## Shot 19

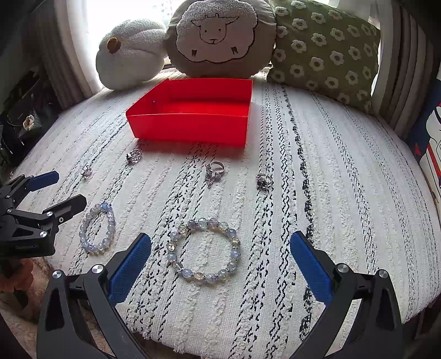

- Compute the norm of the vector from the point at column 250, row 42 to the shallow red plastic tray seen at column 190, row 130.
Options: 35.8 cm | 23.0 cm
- 35.8 cm
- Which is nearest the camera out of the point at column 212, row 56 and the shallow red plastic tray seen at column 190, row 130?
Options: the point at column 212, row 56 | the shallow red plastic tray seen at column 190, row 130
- the shallow red plastic tray seen at column 190, row 130
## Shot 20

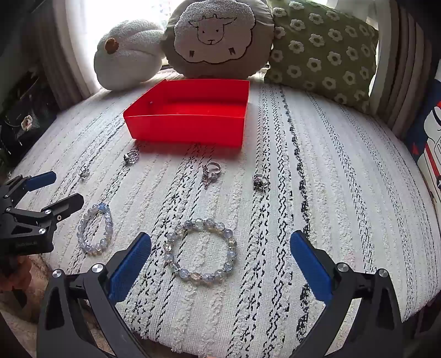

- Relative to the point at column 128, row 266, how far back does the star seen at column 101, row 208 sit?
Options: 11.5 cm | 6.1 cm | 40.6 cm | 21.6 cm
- 11.5 cm
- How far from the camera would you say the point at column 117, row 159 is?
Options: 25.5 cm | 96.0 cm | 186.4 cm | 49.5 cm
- 25.5 cm
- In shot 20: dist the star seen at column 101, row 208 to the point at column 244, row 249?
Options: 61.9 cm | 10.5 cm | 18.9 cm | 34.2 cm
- 18.9 cm
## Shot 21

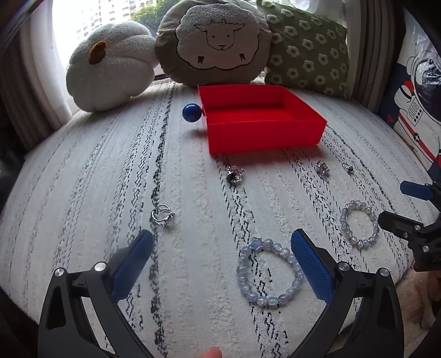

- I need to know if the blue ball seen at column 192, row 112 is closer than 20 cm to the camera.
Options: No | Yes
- No
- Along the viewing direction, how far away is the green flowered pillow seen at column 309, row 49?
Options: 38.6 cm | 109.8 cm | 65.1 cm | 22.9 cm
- 38.6 cm
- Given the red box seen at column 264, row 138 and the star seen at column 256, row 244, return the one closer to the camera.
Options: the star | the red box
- the star
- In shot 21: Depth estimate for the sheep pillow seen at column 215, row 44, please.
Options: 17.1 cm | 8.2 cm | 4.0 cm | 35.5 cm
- 35.5 cm
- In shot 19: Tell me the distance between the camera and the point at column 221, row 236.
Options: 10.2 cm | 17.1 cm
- 17.1 cm
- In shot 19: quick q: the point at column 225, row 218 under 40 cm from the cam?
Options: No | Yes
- Yes
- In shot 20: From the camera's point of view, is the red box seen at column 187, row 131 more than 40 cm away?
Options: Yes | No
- No
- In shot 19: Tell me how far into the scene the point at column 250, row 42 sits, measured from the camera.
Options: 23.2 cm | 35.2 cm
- 35.2 cm
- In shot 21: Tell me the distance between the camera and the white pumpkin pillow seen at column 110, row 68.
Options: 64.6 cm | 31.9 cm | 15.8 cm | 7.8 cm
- 31.9 cm
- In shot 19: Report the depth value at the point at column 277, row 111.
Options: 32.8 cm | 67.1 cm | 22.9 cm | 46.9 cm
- 32.8 cm
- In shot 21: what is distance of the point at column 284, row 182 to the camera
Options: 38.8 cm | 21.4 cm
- 21.4 cm
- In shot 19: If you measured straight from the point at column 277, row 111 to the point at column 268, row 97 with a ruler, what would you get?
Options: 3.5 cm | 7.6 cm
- 7.6 cm
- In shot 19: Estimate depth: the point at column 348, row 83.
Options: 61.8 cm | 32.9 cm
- 32.9 cm
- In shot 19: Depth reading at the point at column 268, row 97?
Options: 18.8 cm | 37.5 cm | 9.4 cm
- 37.5 cm
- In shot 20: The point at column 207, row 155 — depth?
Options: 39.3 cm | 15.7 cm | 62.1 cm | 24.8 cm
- 24.8 cm
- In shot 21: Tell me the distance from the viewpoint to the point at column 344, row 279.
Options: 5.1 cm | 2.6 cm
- 5.1 cm
